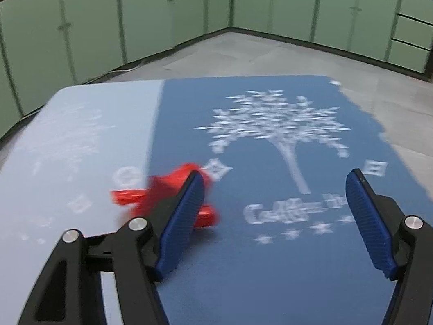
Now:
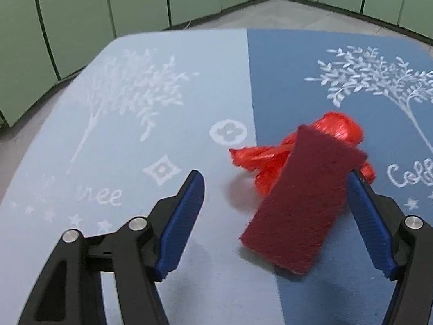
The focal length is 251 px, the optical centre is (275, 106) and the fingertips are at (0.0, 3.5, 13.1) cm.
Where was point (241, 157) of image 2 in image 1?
[118, 197]
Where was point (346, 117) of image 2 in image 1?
[200, 167]
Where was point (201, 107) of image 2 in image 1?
[111, 156]
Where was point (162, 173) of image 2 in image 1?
[79, 207]
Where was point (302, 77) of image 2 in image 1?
[194, 126]
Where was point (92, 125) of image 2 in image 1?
[36, 169]
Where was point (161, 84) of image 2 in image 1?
[86, 135]
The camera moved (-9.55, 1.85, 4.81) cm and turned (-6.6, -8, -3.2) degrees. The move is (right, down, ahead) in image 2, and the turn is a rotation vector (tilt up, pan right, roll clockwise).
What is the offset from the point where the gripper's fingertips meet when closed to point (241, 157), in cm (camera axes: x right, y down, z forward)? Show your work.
In image 1: (118, 197)
Lens distortion: too large to triangulate
Estimated depth: about 16.2 cm
Right of the camera = (x - centre x) * depth / focal length = (241 - 275) * 16.2 / 251 = -2.2 cm
Down from the camera = (y - centre y) * depth / focal length = (157 - 106) * 16.2 / 251 = 3.3 cm
From the fingertips = (right, down, depth) - fingertips = (-2.2, 3.3, 16.2) - (0.0, 3.5, 13.1) = (-2.2, -0.2, 3.1) cm
Is that point where the fingertips would close? no
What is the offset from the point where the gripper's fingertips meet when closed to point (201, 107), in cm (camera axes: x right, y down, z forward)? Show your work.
In image 1: (111, 156)
Lens distortion: too large to triangulate
Estimated depth: about 24.5 cm
Right of the camera: about -7.4 cm
Down from the camera: about 0.1 cm
From the fingertips = (right, down, depth) - fingertips = (-7.4, 0.1, 24.5) - (0.0, 3.5, 13.1) = (-7.4, -3.4, 11.4) cm
Is that point where the fingertips would close? no
